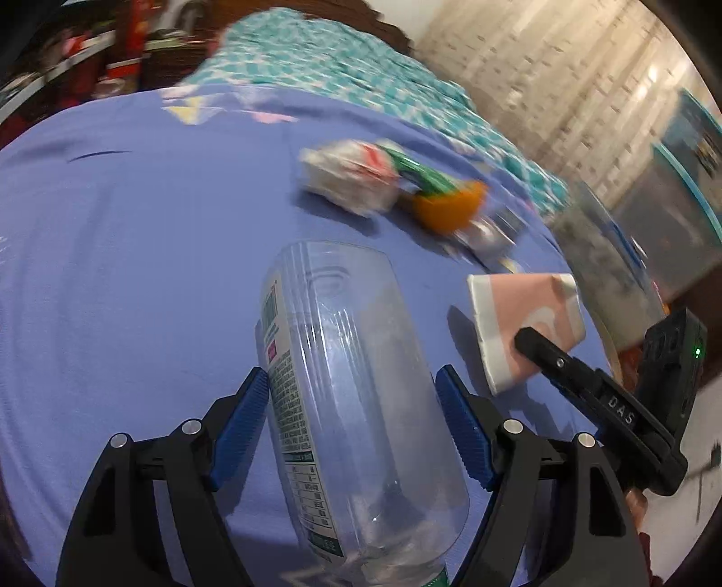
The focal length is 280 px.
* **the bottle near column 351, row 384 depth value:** 9.4 centimetres
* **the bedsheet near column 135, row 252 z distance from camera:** 14.0 centimetres
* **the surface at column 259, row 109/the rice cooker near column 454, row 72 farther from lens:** no rice cooker in this image
